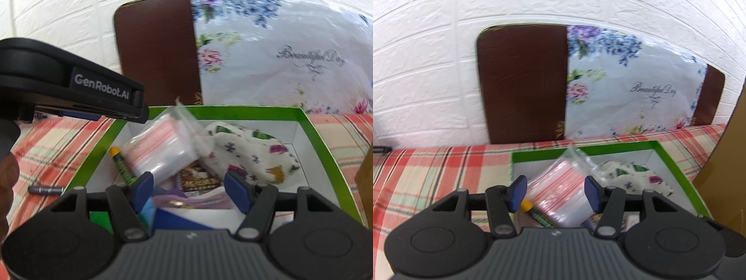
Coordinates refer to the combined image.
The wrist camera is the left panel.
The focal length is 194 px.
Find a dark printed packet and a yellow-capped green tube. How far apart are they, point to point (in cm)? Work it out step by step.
Dark printed packet: at (199, 180), depth ≈ 22.5 cm
Yellow-capped green tube: at (121, 165), depth ≈ 21.7 cm
Offset in the image plane ≈ 9.3 cm
Depth offset = 22.5 - 21.7 = 0.8 cm
Total distance = √(offset in the image plane² + depth offset²) = √(9.3² + 0.8²) = 9.3 cm
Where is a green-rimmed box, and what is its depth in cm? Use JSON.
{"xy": [320, 142], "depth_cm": 19.5}
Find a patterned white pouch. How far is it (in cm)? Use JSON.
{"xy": [253, 154], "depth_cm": 20.4}
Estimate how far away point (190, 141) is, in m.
0.210
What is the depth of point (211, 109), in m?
0.276
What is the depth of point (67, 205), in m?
0.069
